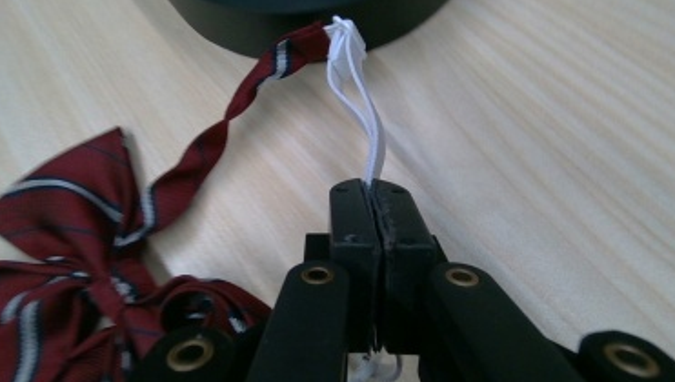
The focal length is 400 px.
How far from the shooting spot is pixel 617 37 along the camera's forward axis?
0.513 feet

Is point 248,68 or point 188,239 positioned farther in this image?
point 248,68

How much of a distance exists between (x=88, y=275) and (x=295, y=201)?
0.237ft

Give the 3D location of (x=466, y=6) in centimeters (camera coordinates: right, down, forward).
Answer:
(5.4, -7.8, 16.6)

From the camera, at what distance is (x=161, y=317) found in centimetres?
10.8

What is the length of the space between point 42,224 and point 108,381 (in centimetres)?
5.9

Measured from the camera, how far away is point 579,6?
0.16 meters

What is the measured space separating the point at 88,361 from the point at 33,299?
28 mm

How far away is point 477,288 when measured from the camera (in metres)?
0.07

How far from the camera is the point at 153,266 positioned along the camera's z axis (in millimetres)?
140

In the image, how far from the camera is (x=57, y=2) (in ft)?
0.60

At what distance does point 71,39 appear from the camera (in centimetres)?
17.6

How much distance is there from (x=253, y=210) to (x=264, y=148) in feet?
0.08

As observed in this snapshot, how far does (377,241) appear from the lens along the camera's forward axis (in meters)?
0.08

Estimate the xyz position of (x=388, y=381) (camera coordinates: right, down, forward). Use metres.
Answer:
(0.013, 0.047, 0.099)

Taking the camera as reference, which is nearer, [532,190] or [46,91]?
[532,190]

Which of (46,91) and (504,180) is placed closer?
(504,180)

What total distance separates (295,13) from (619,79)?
0.406 feet

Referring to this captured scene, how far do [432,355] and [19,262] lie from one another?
0.14 meters

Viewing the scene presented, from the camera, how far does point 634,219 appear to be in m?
0.13

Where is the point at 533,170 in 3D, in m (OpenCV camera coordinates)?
(0.070, -0.007, 0.142)
